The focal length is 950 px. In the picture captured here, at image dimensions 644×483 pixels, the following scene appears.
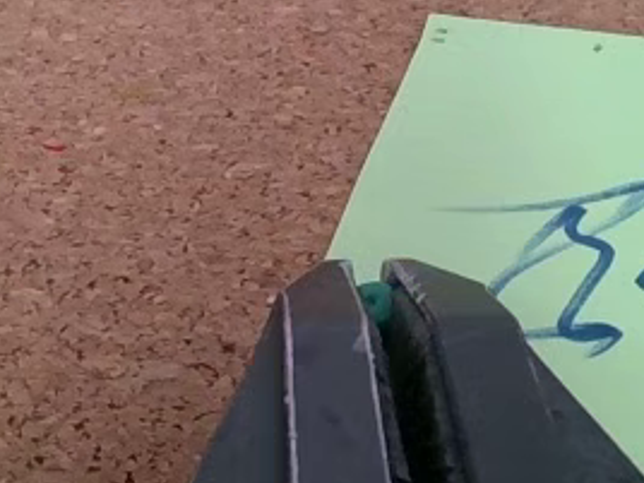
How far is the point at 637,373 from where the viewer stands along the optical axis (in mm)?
111

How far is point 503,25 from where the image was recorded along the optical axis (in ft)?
0.53

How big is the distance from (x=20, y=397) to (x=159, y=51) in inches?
2.79

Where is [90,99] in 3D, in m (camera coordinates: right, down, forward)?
(-0.038, -0.023, 0.151)

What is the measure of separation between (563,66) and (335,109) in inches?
1.46

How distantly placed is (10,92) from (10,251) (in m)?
0.04

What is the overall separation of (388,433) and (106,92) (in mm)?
100

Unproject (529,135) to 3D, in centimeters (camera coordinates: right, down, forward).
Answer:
(3.0, -1.6, 14.1)

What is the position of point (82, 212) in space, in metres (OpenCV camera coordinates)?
(-0.034, -0.004, 0.132)

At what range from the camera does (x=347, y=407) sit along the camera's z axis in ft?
0.23

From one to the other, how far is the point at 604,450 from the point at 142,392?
0.06 meters

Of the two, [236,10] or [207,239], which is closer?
[207,239]

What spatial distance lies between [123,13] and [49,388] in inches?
3.21

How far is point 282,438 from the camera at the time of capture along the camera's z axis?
0.07m

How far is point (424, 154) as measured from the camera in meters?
0.14

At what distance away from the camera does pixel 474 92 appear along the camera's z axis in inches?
5.85

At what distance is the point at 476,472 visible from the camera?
64 millimetres

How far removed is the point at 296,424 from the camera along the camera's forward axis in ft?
0.23

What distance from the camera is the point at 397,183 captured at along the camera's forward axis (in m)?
0.14
